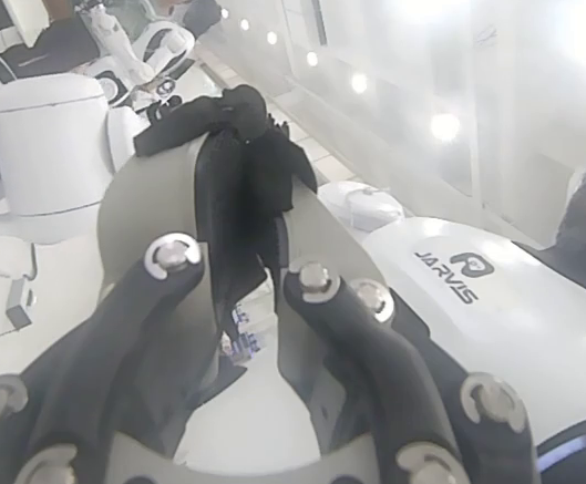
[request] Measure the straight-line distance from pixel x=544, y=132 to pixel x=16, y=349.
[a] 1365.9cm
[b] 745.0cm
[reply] b
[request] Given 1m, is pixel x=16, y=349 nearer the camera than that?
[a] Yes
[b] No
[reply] b
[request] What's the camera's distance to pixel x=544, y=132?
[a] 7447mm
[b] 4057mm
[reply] a
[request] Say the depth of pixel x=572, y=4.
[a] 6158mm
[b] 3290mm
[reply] a
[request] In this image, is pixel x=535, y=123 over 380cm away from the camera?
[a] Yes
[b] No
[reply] a
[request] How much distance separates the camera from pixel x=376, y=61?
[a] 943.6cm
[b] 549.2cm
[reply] a
